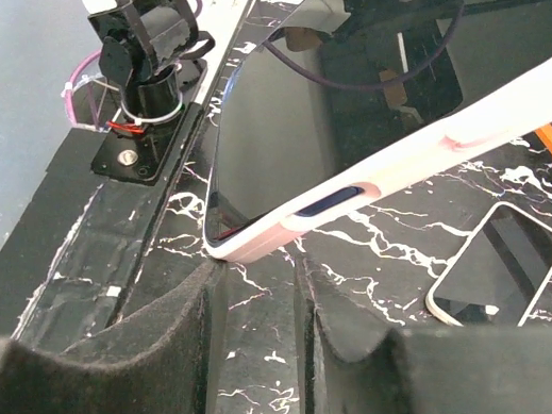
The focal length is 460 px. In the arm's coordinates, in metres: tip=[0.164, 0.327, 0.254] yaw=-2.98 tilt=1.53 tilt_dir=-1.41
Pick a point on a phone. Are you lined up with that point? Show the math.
Phone: pixel (484, 292)
Spot straight below the gripper: (259, 261)
Offset right in the picture ≈ 0.205 m
Offset up in the picture ≈ 0.110 m, after correcting for the viewing angle (in raw pixels, the point is below the landing spot)
Picture right, in the arm's axes = (cos(yaw), sin(yaw)) = (cos(-2.98), sin(-2.98)) = (-0.987, -0.161)
Picture up, in the arm's axes = (-sin(yaw), cos(yaw)) = (0.161, -0.987)
Move = offset right · picture right + offset up · picture up = 0.205 · (-0.987, -0.161) + 0.110 · (0.161, -0.987) = (-0.185, -0.142) m
Target = tip + move = (0.164, 0.327) + (-0.185, -0.142) = (-0.021, 0.185) m
Distance to move = √((-0.185)² + (-0.142)²) = 0.233 m
Lined up (within 0.02 m)? 0.233 ≥ 0.02, so no
